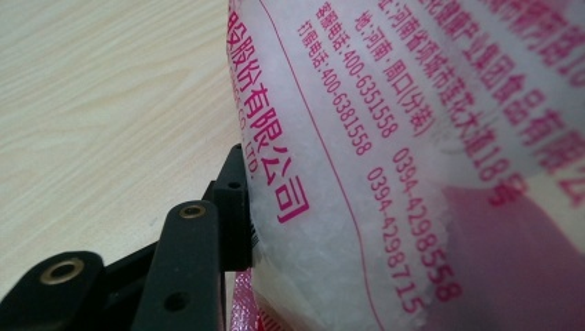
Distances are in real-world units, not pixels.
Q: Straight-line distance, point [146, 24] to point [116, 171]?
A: The distance from point [146, 24] to point [116, 171] is 11.7 cm.
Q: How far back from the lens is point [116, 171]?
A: The depth of point [116, 171] is 14.6 cm.
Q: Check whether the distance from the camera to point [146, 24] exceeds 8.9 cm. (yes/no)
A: yes
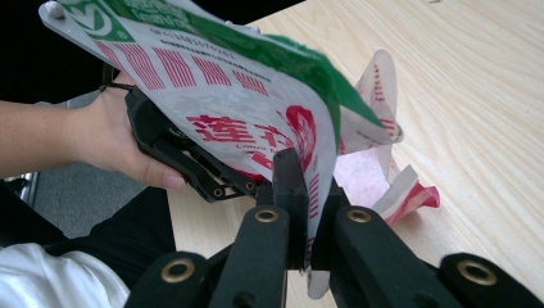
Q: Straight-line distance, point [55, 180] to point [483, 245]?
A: The distance from point [55, 180] to point [483, 245] is 140.4 cm.
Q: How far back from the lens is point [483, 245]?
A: The depth of point [483, 245] is 19.8 cm.
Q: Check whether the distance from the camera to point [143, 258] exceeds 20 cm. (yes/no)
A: yes
